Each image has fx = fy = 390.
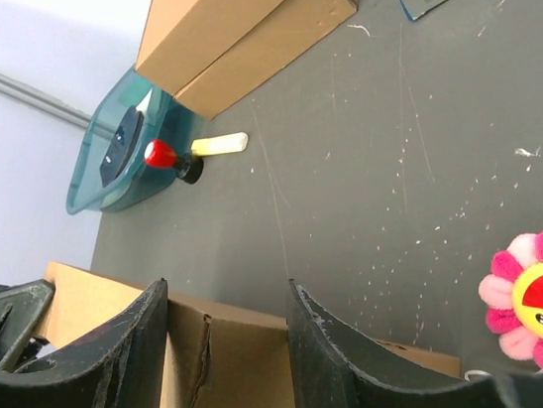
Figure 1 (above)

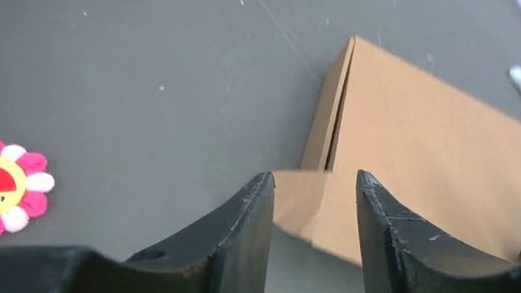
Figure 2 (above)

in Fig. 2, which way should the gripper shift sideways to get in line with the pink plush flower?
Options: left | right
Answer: left
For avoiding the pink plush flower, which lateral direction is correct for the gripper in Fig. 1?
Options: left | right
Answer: left
